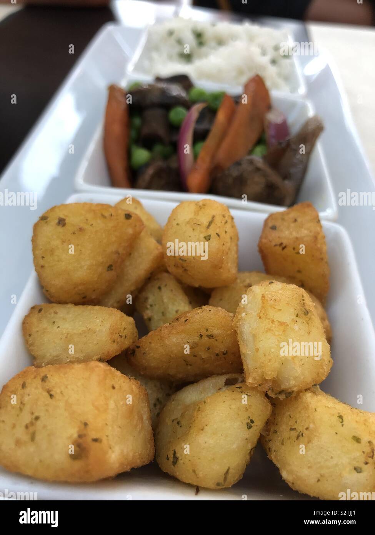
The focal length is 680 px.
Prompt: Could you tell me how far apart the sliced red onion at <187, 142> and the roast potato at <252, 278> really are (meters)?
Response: Roughly 0.106 meters

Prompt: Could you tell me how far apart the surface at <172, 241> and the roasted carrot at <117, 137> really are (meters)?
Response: Roughly 0.111 meters

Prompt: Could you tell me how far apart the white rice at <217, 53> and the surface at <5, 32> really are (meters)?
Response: Roughly 0.169 meters

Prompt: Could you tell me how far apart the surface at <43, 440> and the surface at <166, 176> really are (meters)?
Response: Roughly 0.154 meters

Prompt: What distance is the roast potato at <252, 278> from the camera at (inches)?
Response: Roughly 9.7 inches

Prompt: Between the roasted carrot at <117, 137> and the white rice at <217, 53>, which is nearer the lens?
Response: The roasted carrot

